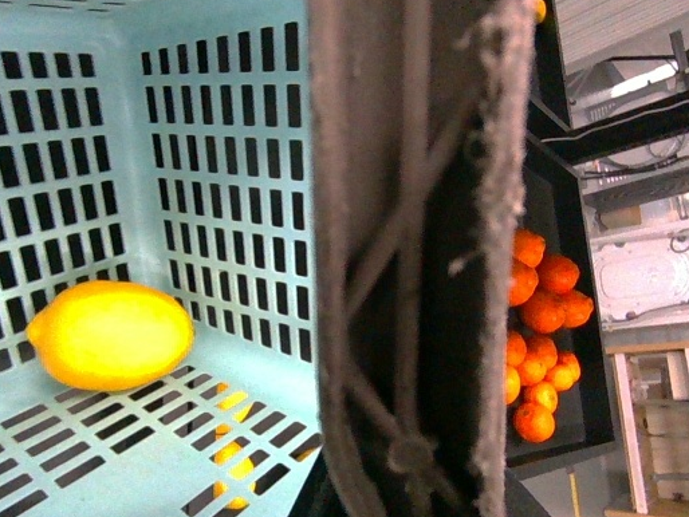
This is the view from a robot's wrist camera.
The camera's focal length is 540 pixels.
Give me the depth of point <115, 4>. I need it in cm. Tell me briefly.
Looking through the camera, point <115, 4> is about 27.8 cm away.
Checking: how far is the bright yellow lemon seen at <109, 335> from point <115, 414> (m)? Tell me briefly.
From the bright yellow lemon seen at <109, 335> to point <115, 414> it is 0.042 m.
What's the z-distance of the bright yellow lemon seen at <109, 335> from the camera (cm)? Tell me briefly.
Measured from the camera, the bright yellow lemon seen at <109, 335> is 28.4 cm away.
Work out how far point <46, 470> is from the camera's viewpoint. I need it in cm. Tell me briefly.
From the lens, point <46, 470> is about 24.2 cm away.
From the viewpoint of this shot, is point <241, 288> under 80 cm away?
Yep.
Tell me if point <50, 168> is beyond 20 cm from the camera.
Yep.
